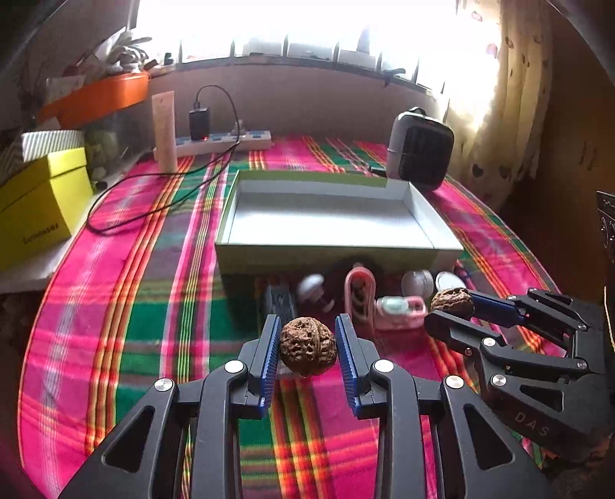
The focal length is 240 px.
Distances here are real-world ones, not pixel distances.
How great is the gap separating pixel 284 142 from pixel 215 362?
0.489 metres

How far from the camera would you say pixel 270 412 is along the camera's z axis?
0.124m

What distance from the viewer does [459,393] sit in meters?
0.057

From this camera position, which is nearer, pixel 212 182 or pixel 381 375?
pixel 381 375

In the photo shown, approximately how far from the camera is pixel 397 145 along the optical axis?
0.332m

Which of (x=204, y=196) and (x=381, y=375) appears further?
(x=204, y=196)

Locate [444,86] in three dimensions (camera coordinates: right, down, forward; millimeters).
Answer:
(481, -610, 555)

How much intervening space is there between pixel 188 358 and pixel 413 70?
0.884m

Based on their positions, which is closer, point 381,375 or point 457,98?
point 381,375

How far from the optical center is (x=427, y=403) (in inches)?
2.43

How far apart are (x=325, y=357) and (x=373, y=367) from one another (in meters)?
0.029

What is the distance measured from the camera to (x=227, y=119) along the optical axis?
0.510 metres

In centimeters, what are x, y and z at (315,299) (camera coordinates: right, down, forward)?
(0.6, 2.9, 17.7)

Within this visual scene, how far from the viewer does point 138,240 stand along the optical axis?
0.219 meters

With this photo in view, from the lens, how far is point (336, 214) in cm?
28.2

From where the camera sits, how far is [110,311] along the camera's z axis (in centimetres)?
15.2

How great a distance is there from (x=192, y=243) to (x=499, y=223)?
52.0 centimetres
